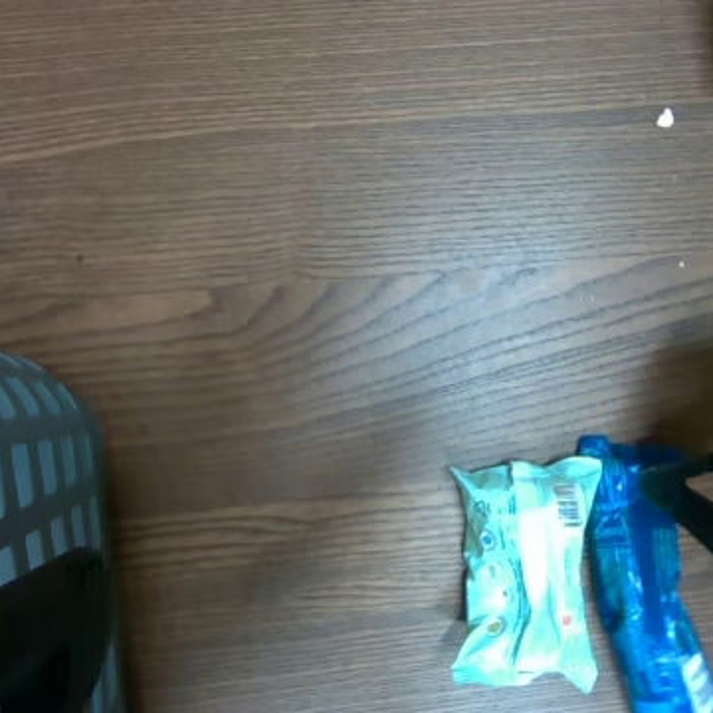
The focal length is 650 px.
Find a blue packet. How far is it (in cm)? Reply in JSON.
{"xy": [632, 537], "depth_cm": 35.5}
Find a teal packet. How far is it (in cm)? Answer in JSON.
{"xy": [527, 502], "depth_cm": 35.4}
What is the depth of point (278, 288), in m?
0.368
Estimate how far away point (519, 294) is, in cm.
38.2
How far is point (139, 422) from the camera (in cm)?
36.0
